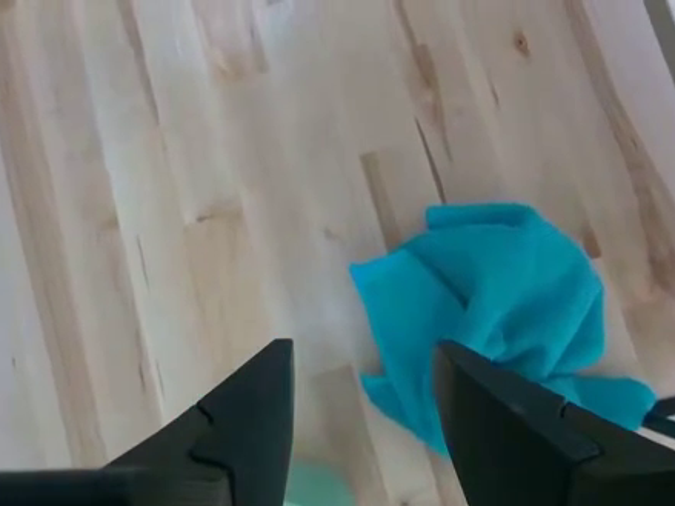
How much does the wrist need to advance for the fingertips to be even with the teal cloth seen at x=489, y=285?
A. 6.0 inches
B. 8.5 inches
A
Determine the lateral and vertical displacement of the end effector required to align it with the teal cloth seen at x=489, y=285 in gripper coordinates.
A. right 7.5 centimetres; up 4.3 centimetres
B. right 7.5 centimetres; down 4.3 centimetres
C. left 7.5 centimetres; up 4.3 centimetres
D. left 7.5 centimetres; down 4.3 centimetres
B
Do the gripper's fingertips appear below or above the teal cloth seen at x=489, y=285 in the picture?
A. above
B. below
B
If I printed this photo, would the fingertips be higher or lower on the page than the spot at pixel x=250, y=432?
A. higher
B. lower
A
